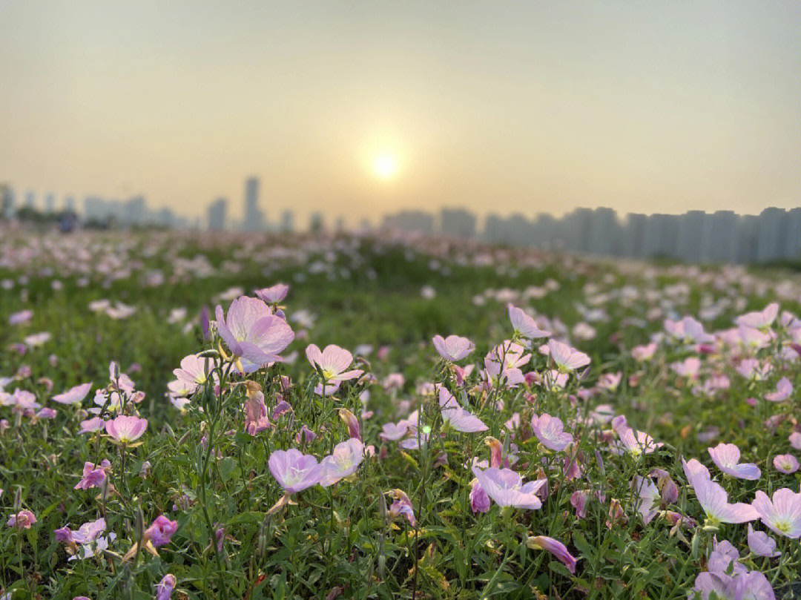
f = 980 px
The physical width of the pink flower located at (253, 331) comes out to 0.05 meters.
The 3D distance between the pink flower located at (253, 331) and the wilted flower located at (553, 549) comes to 0.25 meters.
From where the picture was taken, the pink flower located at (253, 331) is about 0.65 meters away.
